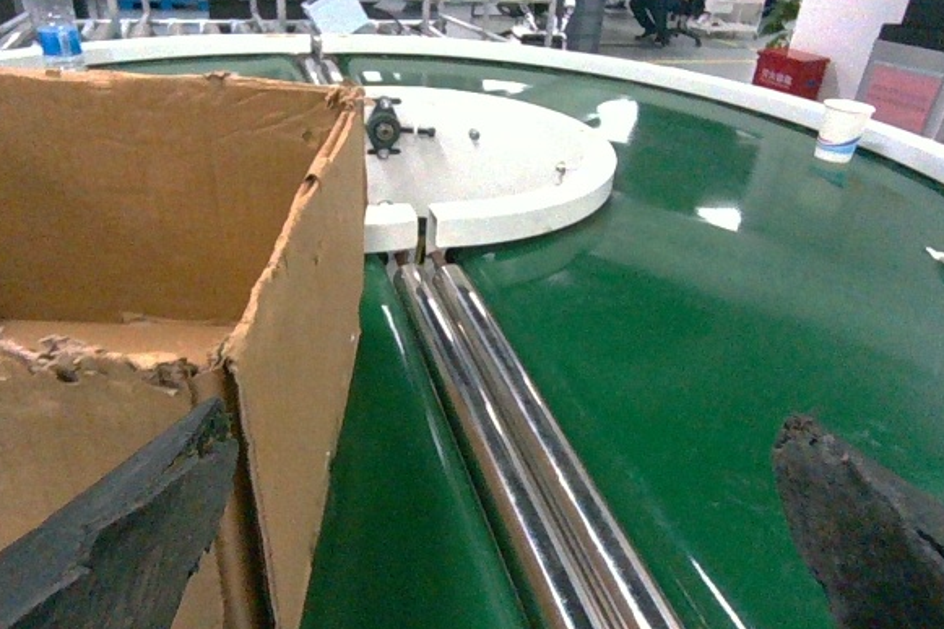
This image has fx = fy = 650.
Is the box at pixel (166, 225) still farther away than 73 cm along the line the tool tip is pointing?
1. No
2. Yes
1. No

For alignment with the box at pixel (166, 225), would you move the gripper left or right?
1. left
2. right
1. left

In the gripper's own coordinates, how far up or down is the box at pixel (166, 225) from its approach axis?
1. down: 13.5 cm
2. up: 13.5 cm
1. down: 13.5 cm

